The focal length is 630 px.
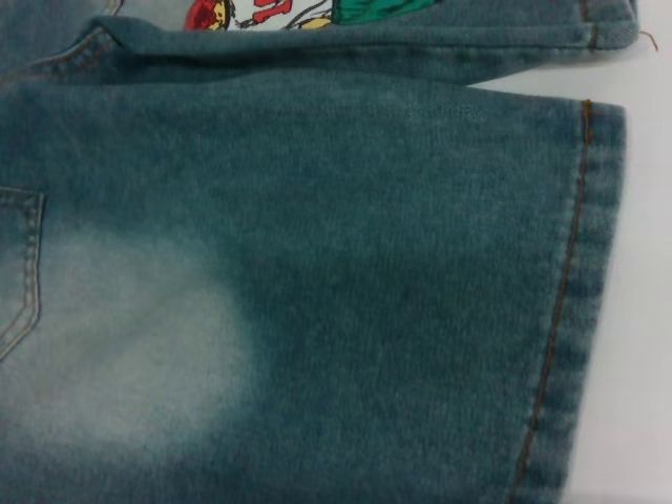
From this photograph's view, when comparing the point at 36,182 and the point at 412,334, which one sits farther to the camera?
the point at 36,182

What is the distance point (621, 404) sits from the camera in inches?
8.46

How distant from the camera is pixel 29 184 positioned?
1.054 ft

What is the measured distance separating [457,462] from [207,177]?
163 mm

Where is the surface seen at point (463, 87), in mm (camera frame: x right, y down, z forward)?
(50, -69, 267)

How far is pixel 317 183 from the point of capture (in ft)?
0.90

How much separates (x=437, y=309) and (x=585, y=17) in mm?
133

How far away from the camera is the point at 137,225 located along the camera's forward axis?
0.973 ft

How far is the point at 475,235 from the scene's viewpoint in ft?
0.81

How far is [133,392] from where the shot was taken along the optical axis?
270mm

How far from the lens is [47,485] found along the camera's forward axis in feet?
0.88

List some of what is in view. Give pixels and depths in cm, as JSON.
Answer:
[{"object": "stitched hem", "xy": [573, 315], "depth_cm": 22.6}]

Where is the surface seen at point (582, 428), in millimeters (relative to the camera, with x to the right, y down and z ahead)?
(81, 59, 216)

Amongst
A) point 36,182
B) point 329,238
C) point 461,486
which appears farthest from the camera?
point 36,182

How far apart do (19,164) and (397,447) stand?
235mm

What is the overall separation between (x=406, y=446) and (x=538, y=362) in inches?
2.19

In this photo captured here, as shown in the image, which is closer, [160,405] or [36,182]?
[160,405]

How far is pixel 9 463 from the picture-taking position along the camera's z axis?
278 mm
